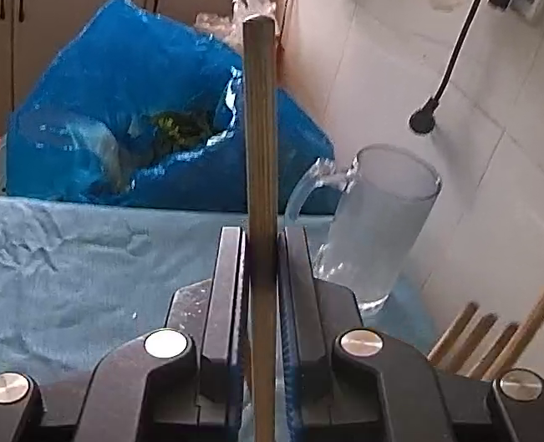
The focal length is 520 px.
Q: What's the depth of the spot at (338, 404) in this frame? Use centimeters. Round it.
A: 8
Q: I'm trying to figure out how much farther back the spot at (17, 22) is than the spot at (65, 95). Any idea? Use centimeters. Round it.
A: 53
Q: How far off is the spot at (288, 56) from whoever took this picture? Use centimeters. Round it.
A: 118
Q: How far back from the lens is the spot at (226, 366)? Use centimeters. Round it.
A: 8
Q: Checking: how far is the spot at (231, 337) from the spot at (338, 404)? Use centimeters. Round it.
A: 2
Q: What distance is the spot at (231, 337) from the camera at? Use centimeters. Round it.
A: 9
